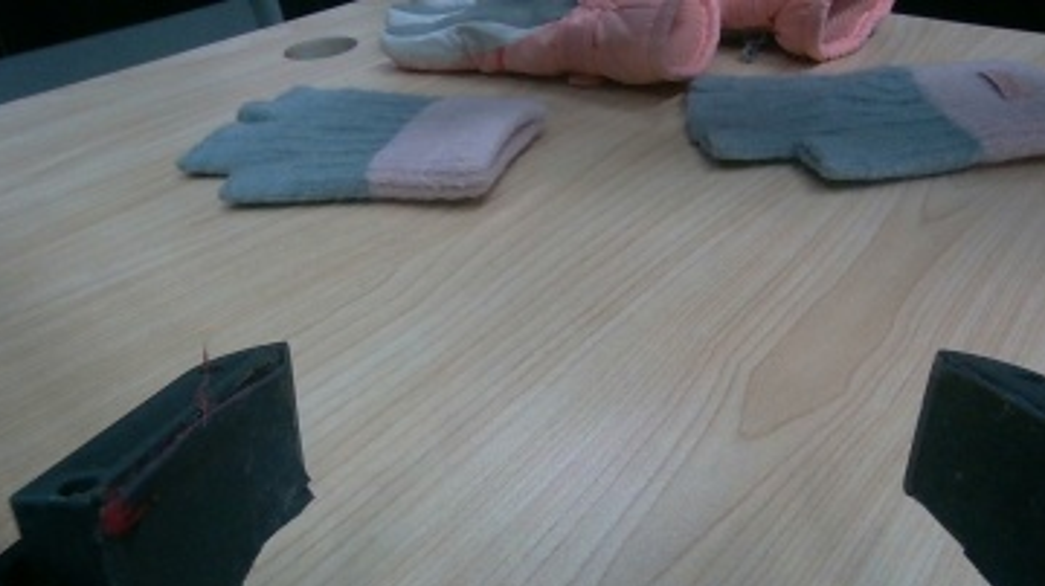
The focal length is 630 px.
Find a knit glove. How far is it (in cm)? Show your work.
Position in the image: (320, 146)
Edges: (192, 148), (532, 139)
Span in pixels = √((532 − 192)² + (148 − 139)²) = 340 px
Real span ≈ 15.9 cm
Depth = focal length × real span ÷ span in pixels = 630 × 15.9 ÷ 340 = 29.5 cm
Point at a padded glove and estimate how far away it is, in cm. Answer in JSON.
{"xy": [634, 42], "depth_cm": 30.4}
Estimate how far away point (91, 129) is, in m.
0.345
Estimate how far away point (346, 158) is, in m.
0.269
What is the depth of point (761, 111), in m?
0.279
